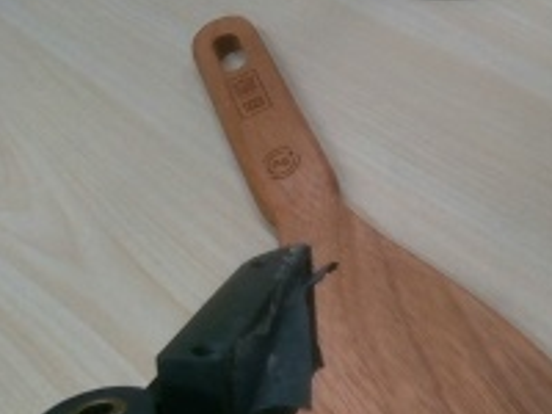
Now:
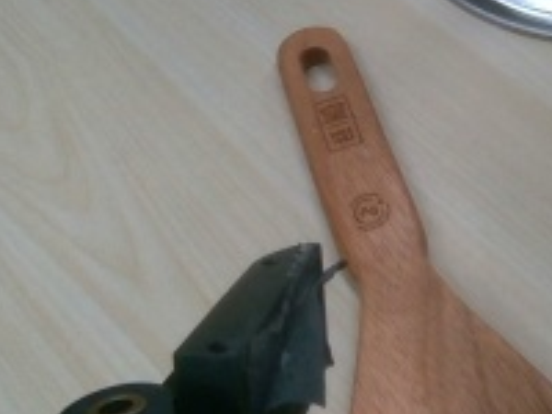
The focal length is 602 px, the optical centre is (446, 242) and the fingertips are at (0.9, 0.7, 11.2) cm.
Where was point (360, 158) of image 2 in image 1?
[270, 120]
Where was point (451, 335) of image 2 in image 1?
[363, 257]
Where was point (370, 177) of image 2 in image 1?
[281, 134]
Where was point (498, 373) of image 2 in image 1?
[409, 284]
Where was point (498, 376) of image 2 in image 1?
[409, 287]
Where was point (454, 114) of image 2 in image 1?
[358, 74]
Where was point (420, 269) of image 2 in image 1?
[331, 205]
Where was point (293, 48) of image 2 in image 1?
[206, 37]
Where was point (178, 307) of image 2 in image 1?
[113, 276]
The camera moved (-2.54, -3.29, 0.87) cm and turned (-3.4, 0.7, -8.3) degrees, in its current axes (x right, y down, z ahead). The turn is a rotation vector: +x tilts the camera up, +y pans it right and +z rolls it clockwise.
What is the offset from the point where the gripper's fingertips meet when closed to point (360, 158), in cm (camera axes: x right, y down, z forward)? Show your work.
In image 1: (270, 120)
Lens distortion: small
With the camera's turn undone = (270, 120) rotated by (3.4, -0.7, 8.3) degrees = (282, 57)
Parallax in y = 57 - 158 = -101 px
Pixels from centre = 57 - 242 = -185 px
Depth = (focal length × move down - pixels from centre × move ahead) / parallax = (602 × (-3.29) - (-185) × 0.87) / (-101) = (-1980.58 - (-160.95)) / (-101) = -1819.63 / (-101) = 18.0 cm
Right of the camera = (x - centre x) × depth / focal length = (360 - 446) × 18.0 / 602 = -2.6 cm
Down from the camera = (y - centre y) × depth / focal length = (158 - 242) × 18.0 / 602 = -2.5 cm
Offset = (right, down, depth) - fingertips = (-2.6, -2.5, 18.0) - (0.9, 0.7, 11.2) = (-3.5, -3.2, 6.8) cm
Between the fingers? no
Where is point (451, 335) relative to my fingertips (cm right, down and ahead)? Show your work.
In image 1: (363, 257)
Lens distortion: small
With the camera's turn undone = (363, 257) rotated by (3.4, -0.7, 8.3) degrees = (357, 209)
Parallax in y = 209 - 335 = -126 px
Pixels from centre = 209 - 242 = -33 px
Depth = (focal length × move down - pixels from centre × move ahead) / parallax = (602 × (-3.29) - (-33) × 0.87) / (-126) = (-1980.58 - (-28.71)) / (-126) = -1951.87 / (-126) = 15.5 cm
Right of the camera = (x - centre x) × depth / focal length = (451 - 446) × 15.5 / 602 = 0.1 cm
Down from the camera = (y - centre y) × depth / focal length = (335 - 242) × 15.5 / 602 = 2.4 cm
Offset = (right, down, depth) - fingertips = (0.1, 2.4, 15.5) - (0.9, 0.7, 11.2) = (-0.8, 1.7, 4.3) cm
Between the fingers? no
